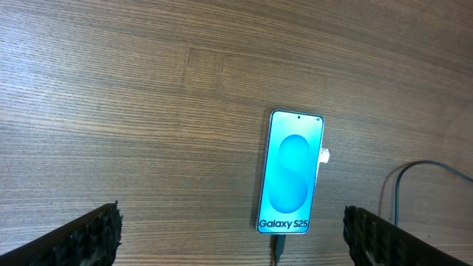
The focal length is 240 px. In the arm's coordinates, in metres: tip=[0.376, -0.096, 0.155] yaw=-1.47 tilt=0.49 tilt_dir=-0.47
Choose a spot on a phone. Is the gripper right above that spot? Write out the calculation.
Phone: pixel (296, 128)
Spot straight below the gripper: (192, 157)
Gap right in the image ≈ 0.119 m
Gap up in the image ≈ 0.032 m
Image right, in the arm's axes = (cos(yaw), sin(yaw)) = (cos(-1.47), sin(-1.47)) = (0.101, -0.995)
Image up, in the arm's axes = (-sin(yaw), cos(yaw)) = (0.995, 0.101)
Move = gap right * image right + gap up * image up = 0.119 * (0.101, -0.995) + 0.032 * (0.995, 0.101) = (0.044, -0.115) m
New position = tip + move = (0.376, -0.096) + (0.044, -0.115) = (0.420, -0.211) m
Length of the move = sqrt(0.044^2 + (-0.115)^2) = 0.123 m
Lined up (within 0.02 m)? 0.123 >= 0.02, so no
